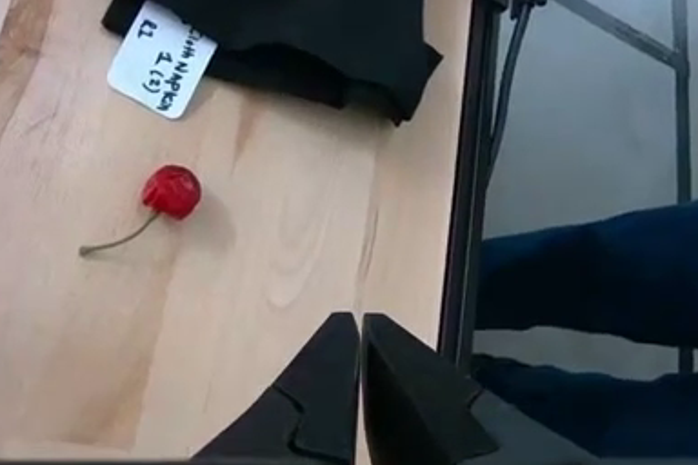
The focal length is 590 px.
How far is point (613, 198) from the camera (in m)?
1.718
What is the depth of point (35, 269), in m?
0.229
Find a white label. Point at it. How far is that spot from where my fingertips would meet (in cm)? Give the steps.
Where the fingertips would meet: pixel (369, 344), depth ≈ 11.0 cm
White label: pixel (162, 59), depth ≈ 26.1 cm
Forward = object depth - fingertip depth = 26.1 - 11.0 = 15.1 cm
Right of the fingertips ≈ -7.7 cm
Down from the fingertips ≈ -10.0 cm
Straight-line distance = √(forward² + right² + down²) = √(15.1² + (-7.7)² + (-10.0)²) = 19.7 cm
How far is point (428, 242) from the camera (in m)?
0.313
